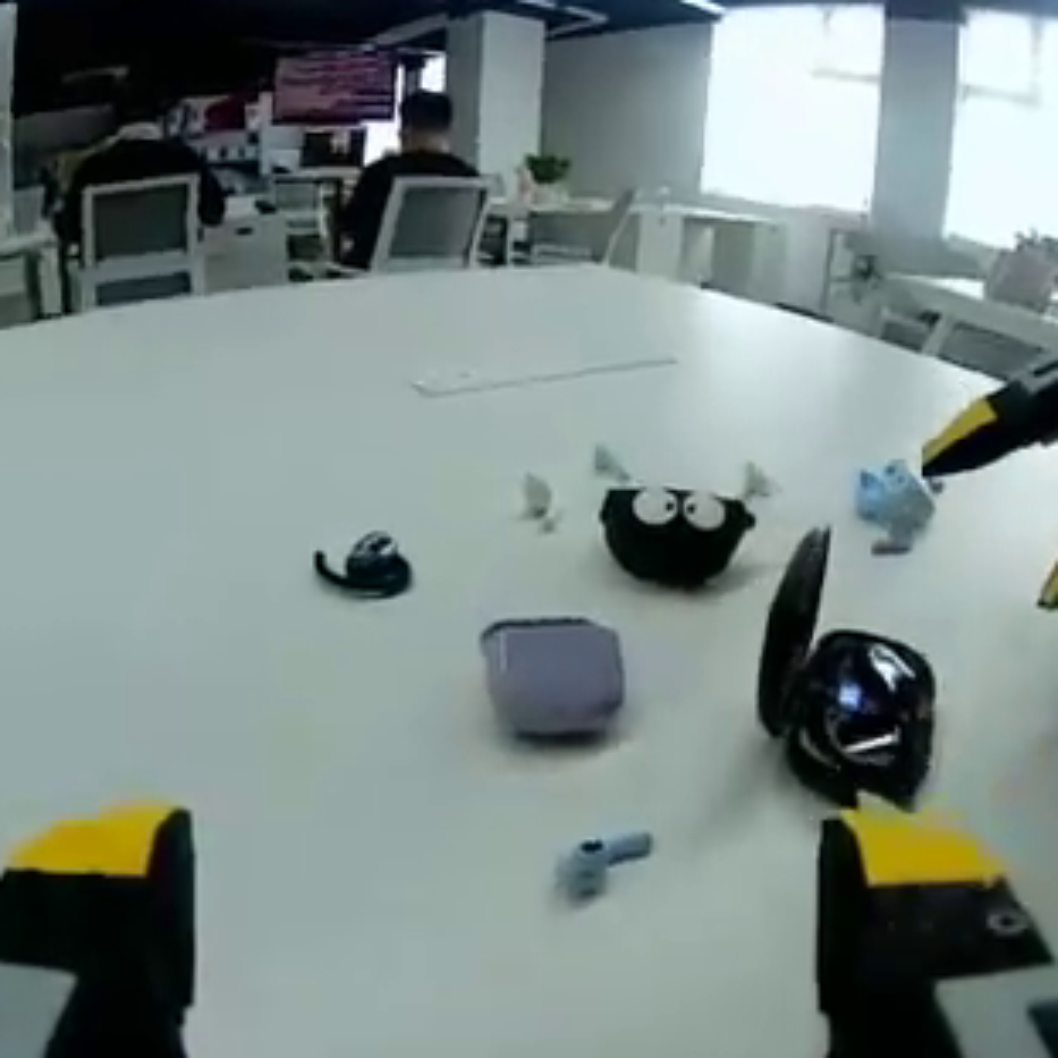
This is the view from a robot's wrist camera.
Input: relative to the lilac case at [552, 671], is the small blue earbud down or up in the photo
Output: Down
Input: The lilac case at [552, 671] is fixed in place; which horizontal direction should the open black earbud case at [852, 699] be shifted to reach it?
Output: Left
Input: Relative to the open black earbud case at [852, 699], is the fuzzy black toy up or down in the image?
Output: Up
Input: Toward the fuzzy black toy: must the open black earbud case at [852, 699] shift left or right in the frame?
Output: Left
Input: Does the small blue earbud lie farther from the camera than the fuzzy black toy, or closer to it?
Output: Closer
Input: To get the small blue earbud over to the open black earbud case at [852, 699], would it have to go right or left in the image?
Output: Right
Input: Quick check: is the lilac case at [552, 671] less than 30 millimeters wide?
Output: Nope
